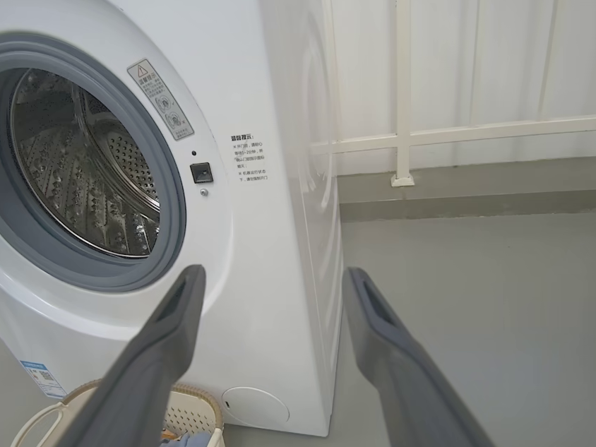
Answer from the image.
- Roughly how far is the white washing machine at 270,93 from the white railing at 482,128 in the actual scene? [inches] Tell me briefly.
- That's roughly 36.4 inches.
- Which of these two is further from the camera: the white washing machine at 270,93, pixel 523,183? Tell me briefly.
- Looks like pixel 523,183.
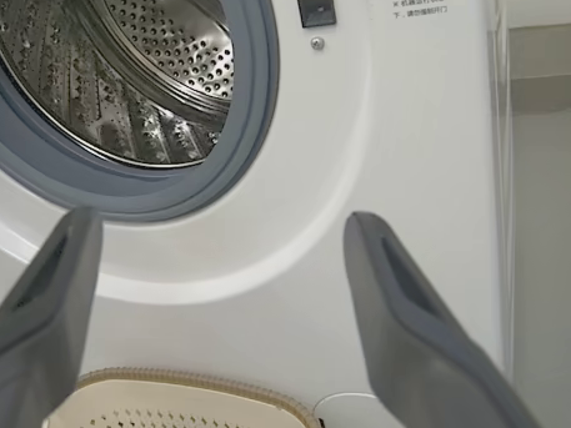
- Roughly how far is pixel 412,76 from pixel 165,15 in the actual scene? [inches] Tell me briefly.
- That's roughly 17.9 inches.
- Which of these two is further from the camera: pixel 79,253, pixel 412,76? Tell me briefly.
- Looks like pixel 412,76.
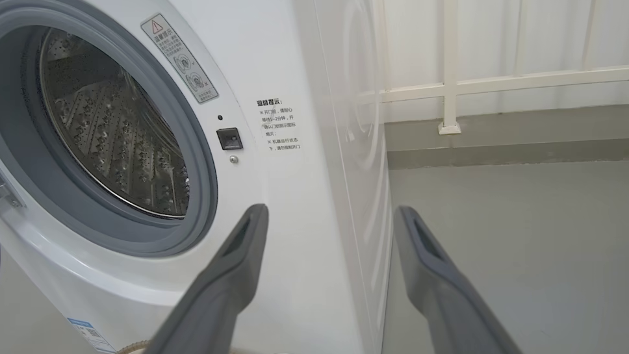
- Roughly how far is the white railing at 449,27 from pixel 478,164 in the actual scene? [inches] Tell me briefly.
- That's roughly 16.8 inches.
- Which of these two is further from the camera: pixel 478,164, the white railing at 449,27? Tell me briefly.
- Looks like pixel 478,164.
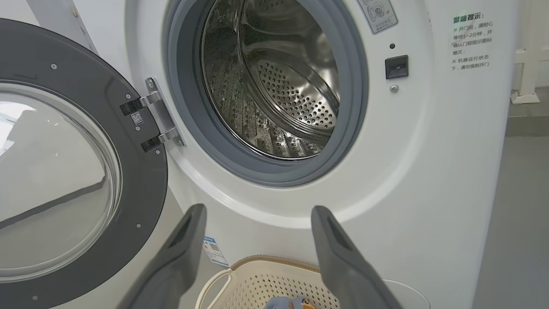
- Roughly how far is the basket at 251,277 from the white post at 531,39 in the actual scene? [inches] Tell me briefly.
- That's roughly 39.8 inches.
- Which of these two is further from the camera: the drum at 277,77, the white post at 531,39? Tell me briefly.
- Looks like the white post.
